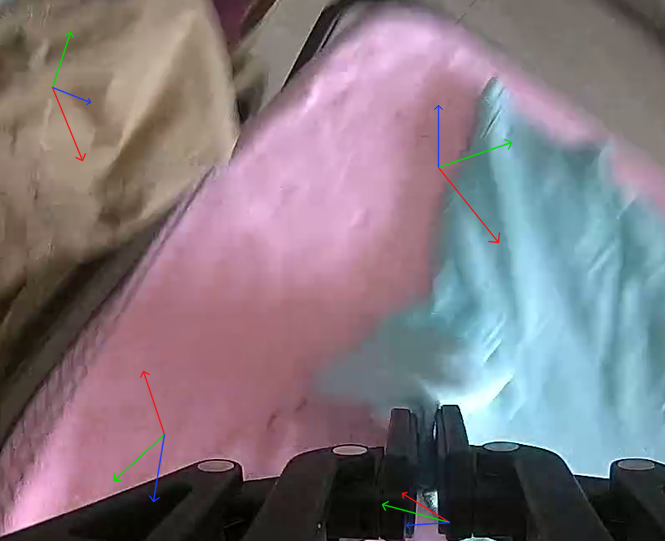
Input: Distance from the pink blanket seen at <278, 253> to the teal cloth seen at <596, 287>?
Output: 22.3 cm.
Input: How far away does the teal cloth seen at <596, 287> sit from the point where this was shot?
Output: 39.8 cm.
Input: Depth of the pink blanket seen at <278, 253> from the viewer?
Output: 31.5 cm.
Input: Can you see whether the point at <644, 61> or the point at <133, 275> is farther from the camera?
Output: The point at <644, 61>.
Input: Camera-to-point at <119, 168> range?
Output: 25.2 cm.
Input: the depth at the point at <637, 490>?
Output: 7.8 cm.
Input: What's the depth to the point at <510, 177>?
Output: 41.4 cm.
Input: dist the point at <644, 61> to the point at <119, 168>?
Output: 198.4 cm.
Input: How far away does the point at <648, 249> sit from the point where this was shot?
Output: 45.1 cm.
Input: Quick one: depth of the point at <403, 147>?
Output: 40.0 cm.
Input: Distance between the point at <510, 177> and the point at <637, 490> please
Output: 35.8 cm.
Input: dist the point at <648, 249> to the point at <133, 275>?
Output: 38.5 cm.
